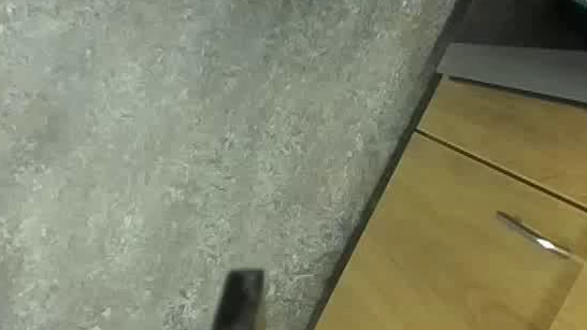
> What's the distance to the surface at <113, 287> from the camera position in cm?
Somewhere near 126 centimeters.
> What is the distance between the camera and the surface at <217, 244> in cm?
Roughly 126 centimeters from the viewpoint.
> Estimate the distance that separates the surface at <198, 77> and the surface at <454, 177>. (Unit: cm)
Roughly 47 centimeters in a straight line.
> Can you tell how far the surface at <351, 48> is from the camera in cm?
I'd estimate 124 centimeters.
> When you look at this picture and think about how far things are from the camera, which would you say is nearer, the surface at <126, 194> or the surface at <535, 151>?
Pretty sure it's the surface at <535, 151>.
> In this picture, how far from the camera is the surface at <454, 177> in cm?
I'd say 93 centimeters.
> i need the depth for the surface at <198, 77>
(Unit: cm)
It's 122 centimeters away.
